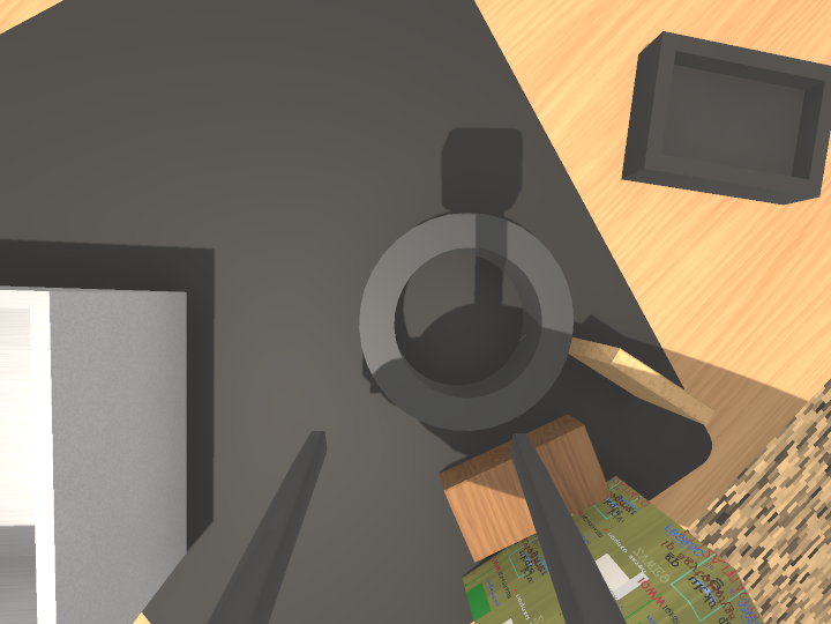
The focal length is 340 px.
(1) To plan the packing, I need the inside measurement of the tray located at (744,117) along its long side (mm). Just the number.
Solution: 92
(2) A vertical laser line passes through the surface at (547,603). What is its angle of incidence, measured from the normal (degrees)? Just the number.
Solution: 90
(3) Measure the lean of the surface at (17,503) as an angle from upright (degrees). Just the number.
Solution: 90
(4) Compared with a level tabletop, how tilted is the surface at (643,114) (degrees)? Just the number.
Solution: 90
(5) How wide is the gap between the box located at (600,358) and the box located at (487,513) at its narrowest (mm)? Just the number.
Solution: 31
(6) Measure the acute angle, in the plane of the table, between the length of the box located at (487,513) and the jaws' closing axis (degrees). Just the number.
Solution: 23
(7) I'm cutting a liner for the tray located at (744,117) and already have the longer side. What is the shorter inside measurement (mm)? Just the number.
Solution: 55
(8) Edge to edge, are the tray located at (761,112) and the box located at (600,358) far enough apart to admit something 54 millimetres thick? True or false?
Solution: True
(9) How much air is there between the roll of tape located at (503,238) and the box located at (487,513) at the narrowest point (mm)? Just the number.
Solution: 23
